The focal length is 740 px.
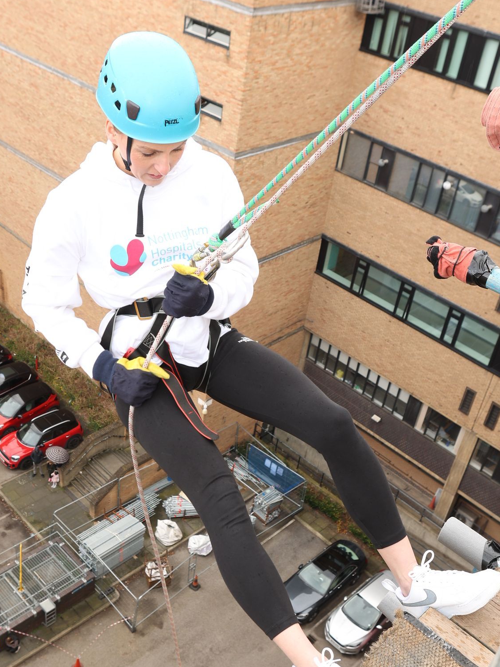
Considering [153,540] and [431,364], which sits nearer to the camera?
[153,540]

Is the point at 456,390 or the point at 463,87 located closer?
the point at 463,87

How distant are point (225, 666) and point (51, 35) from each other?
17.5 metres

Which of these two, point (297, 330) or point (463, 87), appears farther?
point (297, 330)

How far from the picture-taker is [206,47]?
16626 millimetres

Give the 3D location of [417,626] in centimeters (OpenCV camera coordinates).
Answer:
(125, 219, 558)

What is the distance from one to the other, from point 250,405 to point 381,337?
1595 centimetres

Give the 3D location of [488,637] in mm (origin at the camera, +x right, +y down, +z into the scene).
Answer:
(1813, 2311, 5698)

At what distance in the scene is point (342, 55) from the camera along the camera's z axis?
60.5ft

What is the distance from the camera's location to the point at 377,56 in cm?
1851

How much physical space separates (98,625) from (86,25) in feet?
51.4

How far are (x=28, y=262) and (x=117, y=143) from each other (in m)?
1.28

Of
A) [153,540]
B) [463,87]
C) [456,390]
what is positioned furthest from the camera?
[456,390]

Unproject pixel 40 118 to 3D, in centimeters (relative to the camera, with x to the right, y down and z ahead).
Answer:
(-630, -646, 2208)

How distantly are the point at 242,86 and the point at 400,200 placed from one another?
5541 millimetres

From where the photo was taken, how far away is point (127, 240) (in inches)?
228

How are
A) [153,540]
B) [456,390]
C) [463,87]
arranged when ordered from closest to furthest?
[153,540] → [463,87] → [456,390]

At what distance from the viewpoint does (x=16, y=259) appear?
2676cm

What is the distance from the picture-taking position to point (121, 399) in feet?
19.1

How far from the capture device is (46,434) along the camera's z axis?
23015mm

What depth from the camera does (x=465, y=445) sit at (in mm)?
20959

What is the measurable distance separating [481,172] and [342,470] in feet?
44.9

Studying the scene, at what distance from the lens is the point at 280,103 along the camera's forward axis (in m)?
17.5
